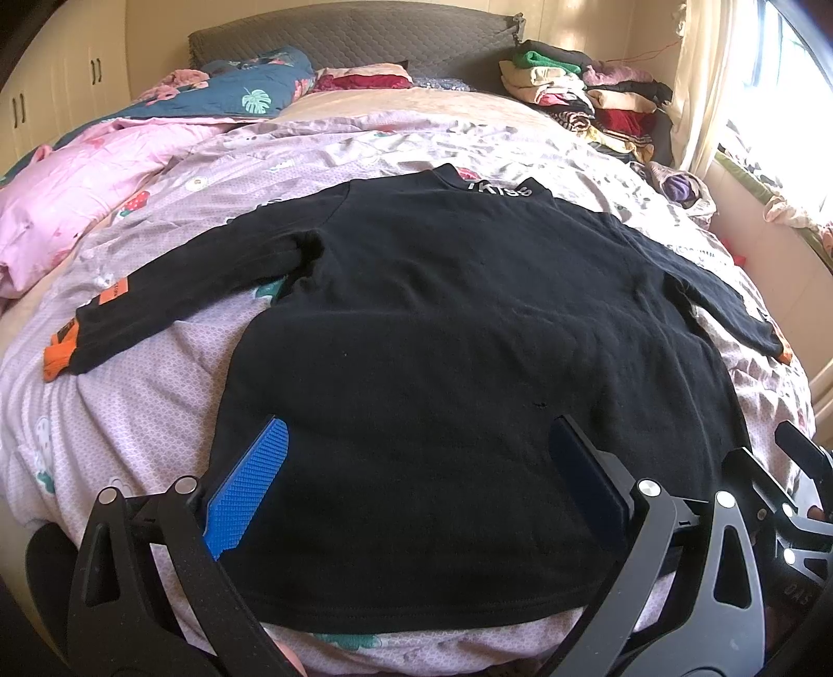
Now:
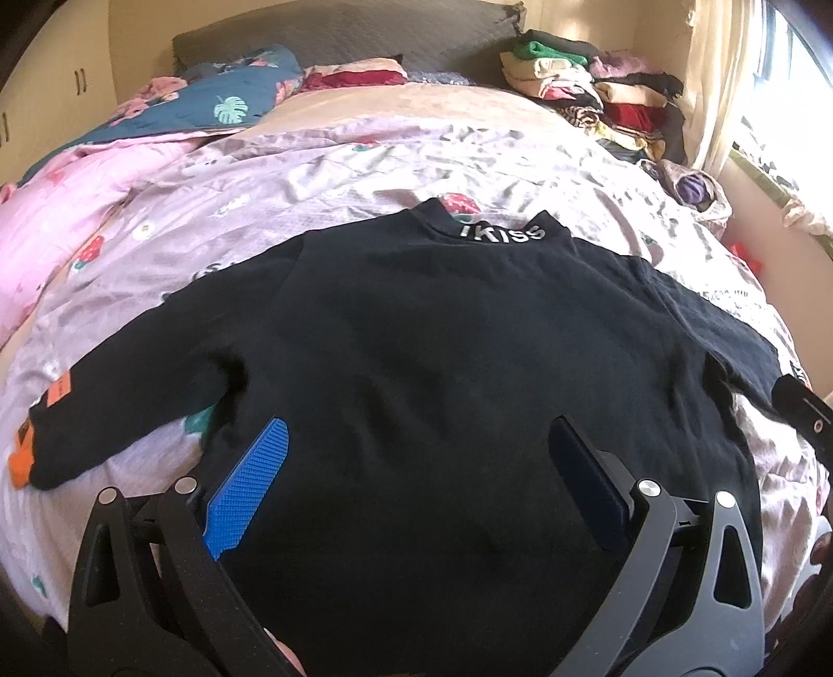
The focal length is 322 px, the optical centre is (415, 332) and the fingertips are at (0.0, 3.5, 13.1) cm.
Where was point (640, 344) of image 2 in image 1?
[607, 264]
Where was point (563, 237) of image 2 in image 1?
[546, 195]
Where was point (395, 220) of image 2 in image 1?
[420, 176]
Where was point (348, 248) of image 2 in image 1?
[386, 191]
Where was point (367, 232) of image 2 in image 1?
[399, 182]
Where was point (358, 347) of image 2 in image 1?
[399, 244]
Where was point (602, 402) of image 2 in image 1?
[575, 290]
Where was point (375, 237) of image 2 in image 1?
[405, 185]
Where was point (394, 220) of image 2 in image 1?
[419, 176]
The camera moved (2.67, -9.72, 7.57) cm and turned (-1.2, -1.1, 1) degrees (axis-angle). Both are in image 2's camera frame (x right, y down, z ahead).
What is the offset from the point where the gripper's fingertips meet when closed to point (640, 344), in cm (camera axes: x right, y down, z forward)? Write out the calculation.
Same point in image 1: (607, 264)
Lens distortion: too large to triangulate
Depth ≈ 22.2 cm
Right of the camera ≈ 18.8 cm
Down from the camera ≈ 1.0 cm
Offset = (right, down, depth) − fingertips = (18.8, 1.0, 22.2) − (0.0, 3.5, 13.1) = (18.8, -2.5, 9.1) cm
Between the fingers? no
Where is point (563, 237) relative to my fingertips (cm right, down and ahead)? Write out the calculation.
Same point in image 1: (546, 195)
Lens distortion: too large to triangulate
Depth ≈ 30.0 cm
Right of the camera ≈ 15.4 cm
Down from the camera ≈ -9.9 cm
Offset = (right, down, depth) − fingertips = (15.4, -9.9, 30.0) − (0.0, 3.5, 13.1) = (15.4, -13.4, 16.9) cm
Between the fingers? no
